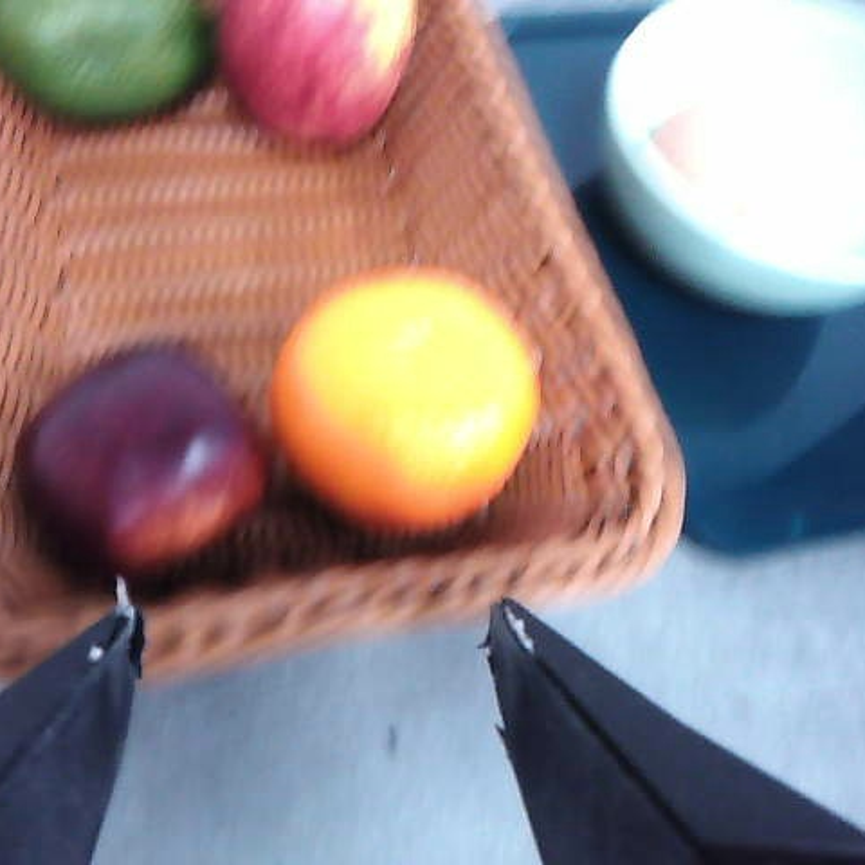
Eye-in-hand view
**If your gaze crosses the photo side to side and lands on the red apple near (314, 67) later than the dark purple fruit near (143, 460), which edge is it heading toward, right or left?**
Right

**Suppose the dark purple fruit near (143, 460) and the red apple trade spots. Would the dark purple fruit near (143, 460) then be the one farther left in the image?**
No

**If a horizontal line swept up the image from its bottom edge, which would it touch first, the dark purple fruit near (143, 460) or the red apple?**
The dark purple fruit

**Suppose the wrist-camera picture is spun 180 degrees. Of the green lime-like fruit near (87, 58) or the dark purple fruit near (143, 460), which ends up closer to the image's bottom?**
The green lime-like fruit

